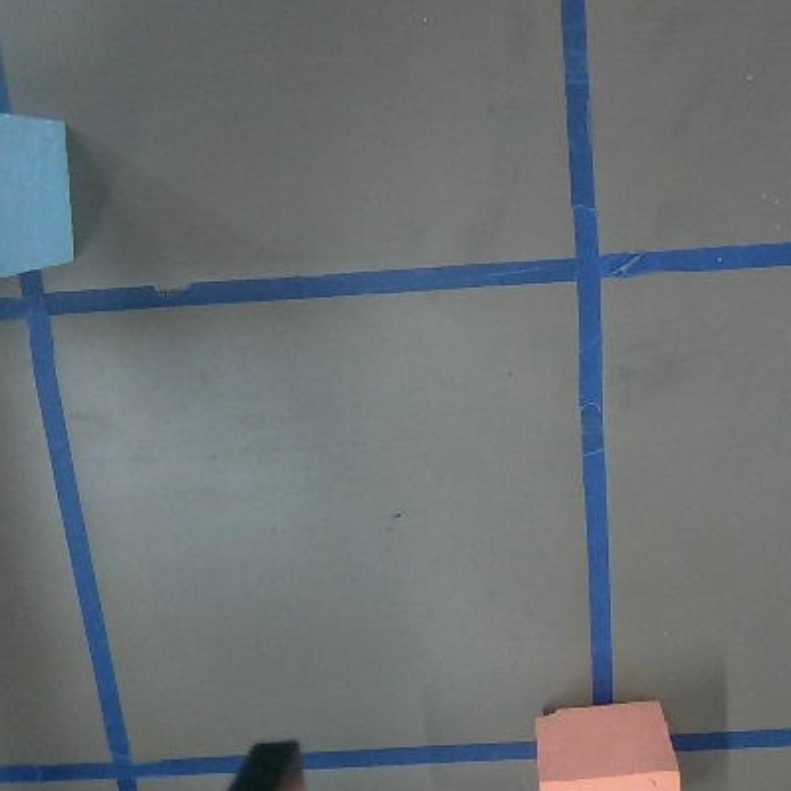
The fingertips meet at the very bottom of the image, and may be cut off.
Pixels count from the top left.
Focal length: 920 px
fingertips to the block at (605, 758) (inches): right by 1.2; down by 4.7; forward by 9.5
